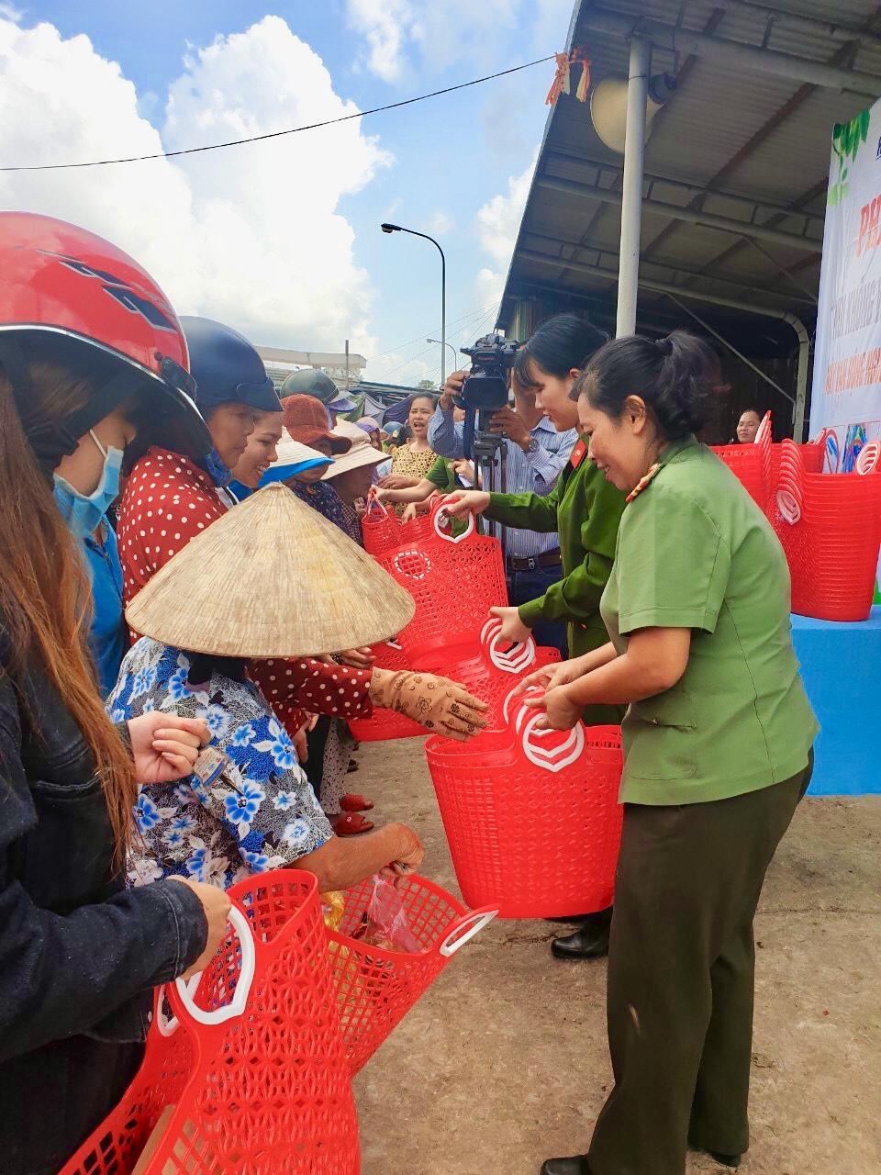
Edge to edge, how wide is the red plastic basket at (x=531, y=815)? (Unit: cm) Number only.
36
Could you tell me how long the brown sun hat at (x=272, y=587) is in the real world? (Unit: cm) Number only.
41
